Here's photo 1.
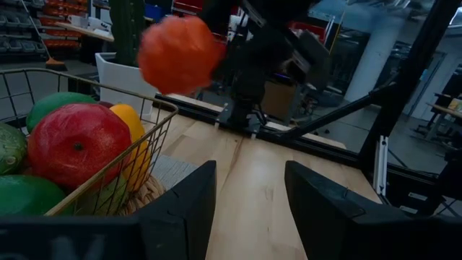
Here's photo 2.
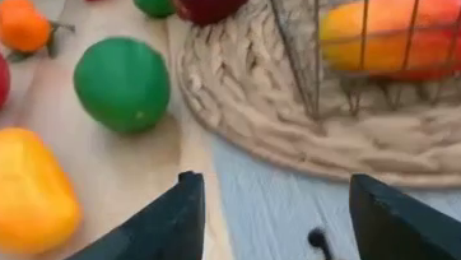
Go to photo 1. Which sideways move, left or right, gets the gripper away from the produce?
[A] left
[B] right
B
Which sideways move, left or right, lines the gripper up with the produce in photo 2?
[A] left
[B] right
A
